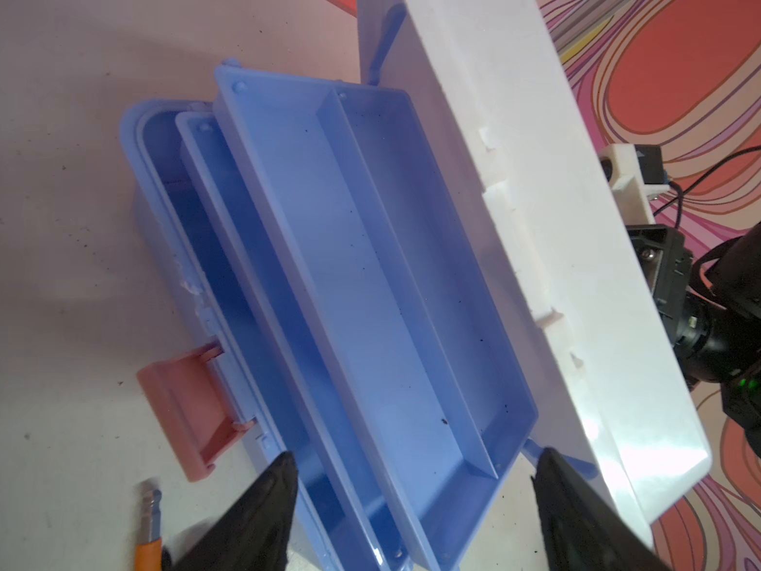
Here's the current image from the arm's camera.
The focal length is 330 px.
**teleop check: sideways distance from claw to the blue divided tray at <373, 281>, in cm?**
left 1.7

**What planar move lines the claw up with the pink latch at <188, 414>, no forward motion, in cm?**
left 7.6, up 0.2

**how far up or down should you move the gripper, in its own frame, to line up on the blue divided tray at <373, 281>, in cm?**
up 2.0

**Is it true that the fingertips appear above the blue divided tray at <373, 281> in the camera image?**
no

